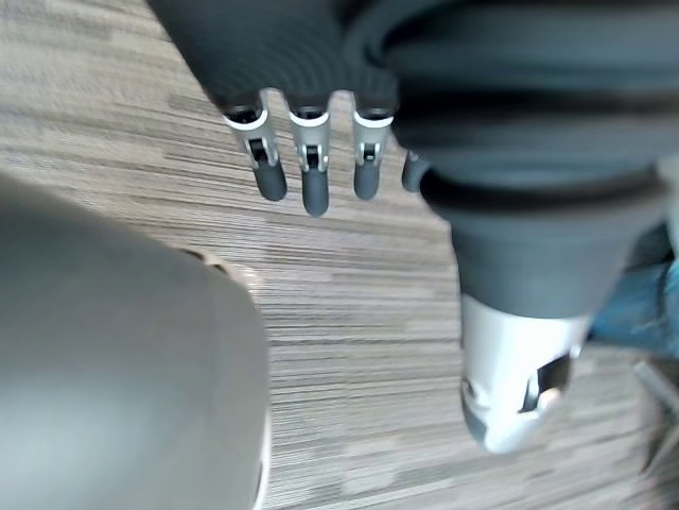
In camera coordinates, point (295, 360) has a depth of 58.5 cm.
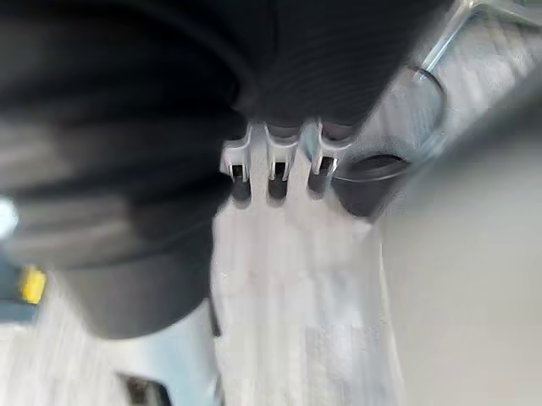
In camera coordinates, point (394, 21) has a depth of 5.0 cm.
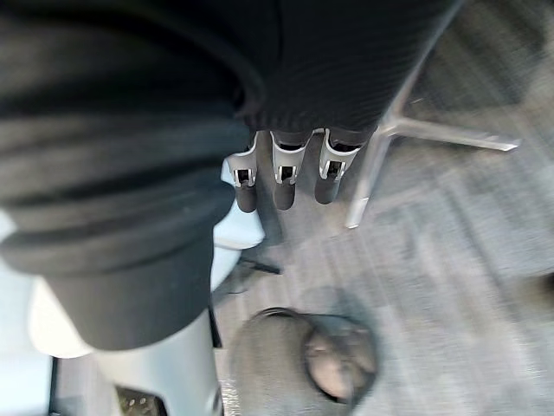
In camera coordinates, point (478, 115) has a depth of 51.2 cm.
